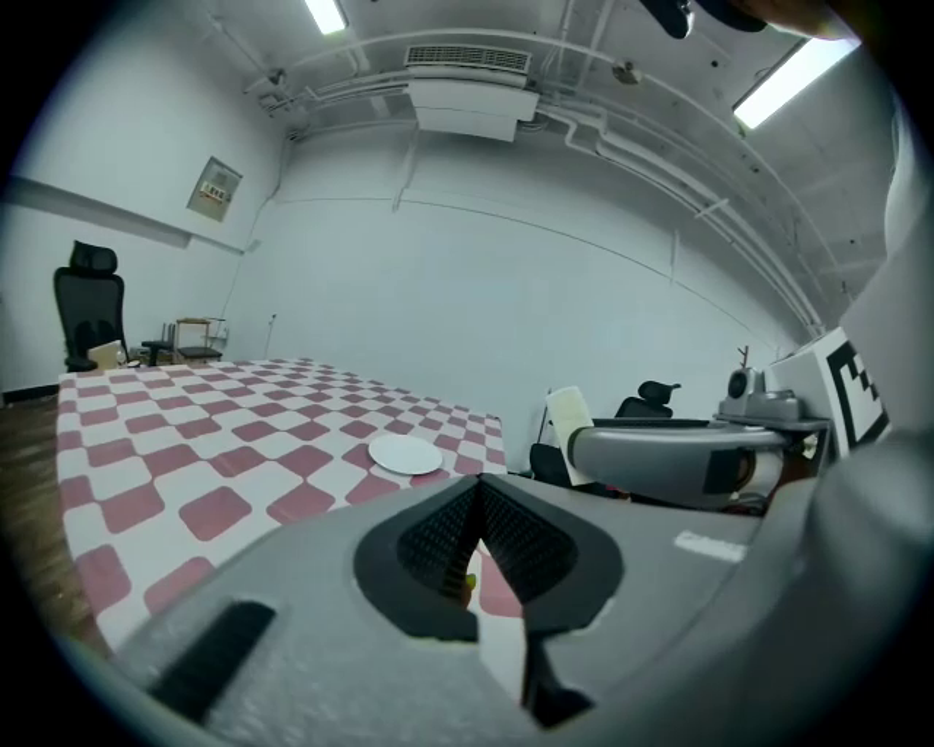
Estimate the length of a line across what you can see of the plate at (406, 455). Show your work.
Physical size: about 15.5 cm
Opposite edges: (367, 451), (443, 458)
Size in the image = sqrt((443 - 367)^2 + (458 - 451)^2) = 76 px
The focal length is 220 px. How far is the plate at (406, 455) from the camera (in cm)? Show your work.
Distance from the camera = focal length * physical size / size in the image = 220 * 15.5 / 76 = 44.9 cm
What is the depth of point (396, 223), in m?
1.629
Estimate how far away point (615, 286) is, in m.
1.569
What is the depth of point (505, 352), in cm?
167.0
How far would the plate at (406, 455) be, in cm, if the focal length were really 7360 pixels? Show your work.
Distance from the camera = focal length * physical size / size in the image = 7360 * 15.5 / 76 = 1501.1 cm
